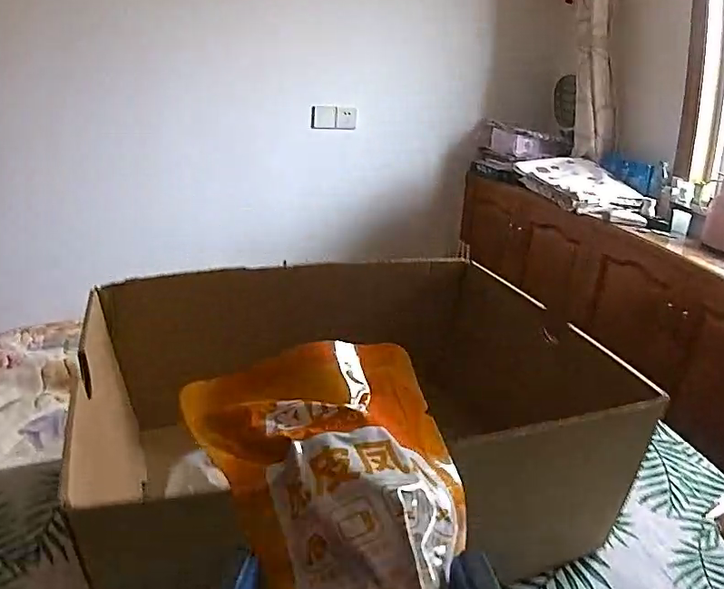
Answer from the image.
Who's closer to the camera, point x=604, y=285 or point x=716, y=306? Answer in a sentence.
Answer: Point x=716, y=306 is closer to the camera.
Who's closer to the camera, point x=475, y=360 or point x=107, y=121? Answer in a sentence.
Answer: Point x=475, y=360 is closer to the camera.
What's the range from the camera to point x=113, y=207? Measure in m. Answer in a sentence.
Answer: The camera is 1.86 m from point x=113, y=207.
